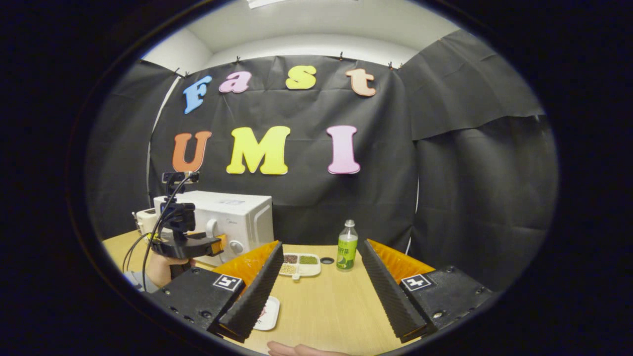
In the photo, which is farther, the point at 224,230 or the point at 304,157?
the point at 304,157

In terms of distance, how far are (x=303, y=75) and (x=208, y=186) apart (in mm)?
974

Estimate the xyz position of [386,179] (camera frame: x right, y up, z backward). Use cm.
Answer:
(36.5, 0.6, -80.9)

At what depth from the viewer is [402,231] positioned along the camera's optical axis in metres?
0.80

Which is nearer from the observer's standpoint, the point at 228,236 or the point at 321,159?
the point at 228,236

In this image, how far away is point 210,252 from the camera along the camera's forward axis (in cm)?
25.8

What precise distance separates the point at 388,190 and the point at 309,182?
0.43 metres

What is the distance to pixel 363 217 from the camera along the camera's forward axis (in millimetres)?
811

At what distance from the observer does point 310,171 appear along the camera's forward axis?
810 millimetres

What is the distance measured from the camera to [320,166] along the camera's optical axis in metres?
0.81

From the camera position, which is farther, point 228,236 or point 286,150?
point 286,150

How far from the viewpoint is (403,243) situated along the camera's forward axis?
80.7 centimetres

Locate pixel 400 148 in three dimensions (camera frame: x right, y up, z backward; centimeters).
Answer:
(46.0, 20.1, -79.5)

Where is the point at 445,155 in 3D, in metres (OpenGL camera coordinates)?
(0.590, 0.133, -0.559)

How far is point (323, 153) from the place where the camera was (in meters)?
0.81

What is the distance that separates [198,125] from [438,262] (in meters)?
1.60

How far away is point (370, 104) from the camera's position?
2.650 feet

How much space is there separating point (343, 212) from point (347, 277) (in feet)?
1.41

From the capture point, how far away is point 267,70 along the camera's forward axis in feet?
2.63

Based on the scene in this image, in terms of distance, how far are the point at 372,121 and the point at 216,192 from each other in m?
0.98

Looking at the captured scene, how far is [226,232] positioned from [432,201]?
0.87 m
